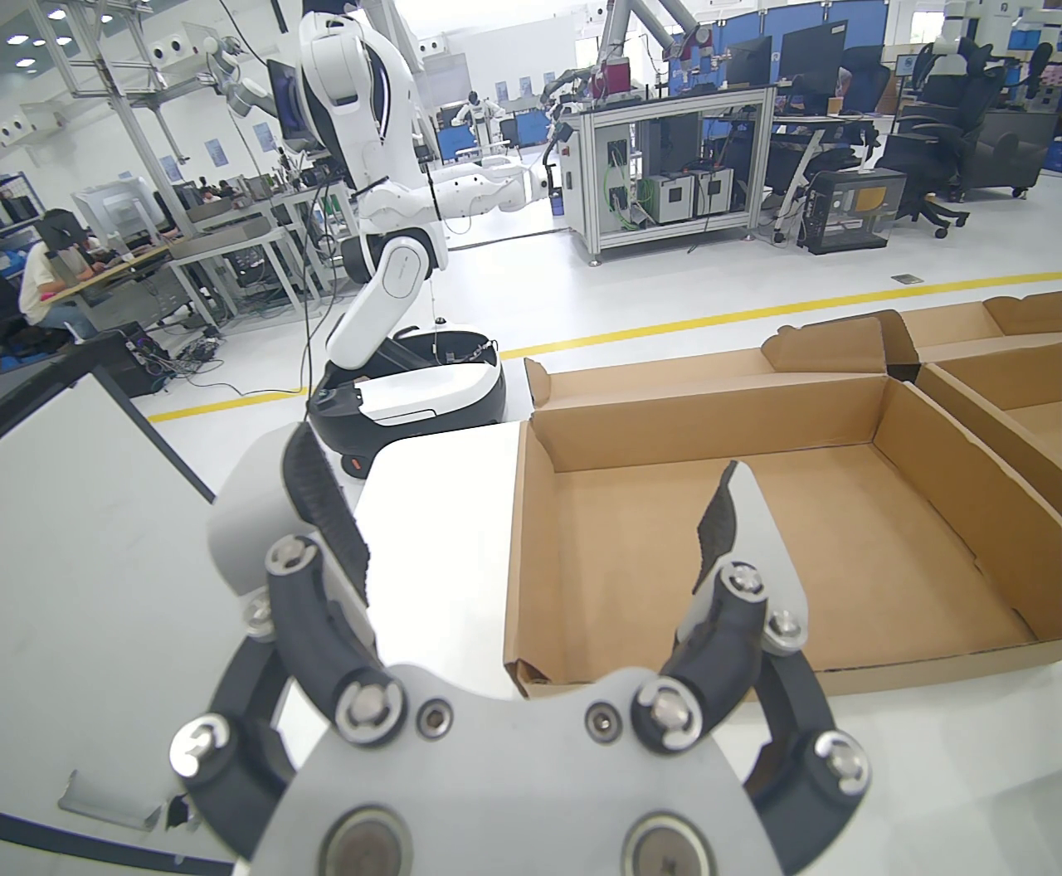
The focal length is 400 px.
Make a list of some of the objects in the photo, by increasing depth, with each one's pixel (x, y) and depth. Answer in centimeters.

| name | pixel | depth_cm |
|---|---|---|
| open brown cardboard box | [920, 556] | 26.0 |
| black computer monitor | [283, 77] | 88.9 |
| black computer monitor | [813, 55] | 218.6 |
| black office chair | [869, 77] | 231.4 |
| white desk | [820, 124] | 235.9 |
| metal frame workbench | [761, 100] | 237.7 |
| black 3D printer | [844, 211] | 238.6 |
| black computer monitor | [749, 63] | 266.8 |
| blue partition panel | [533, 125] | 407.6 |
| blue partition panel | [451, 139] | 410.5 |

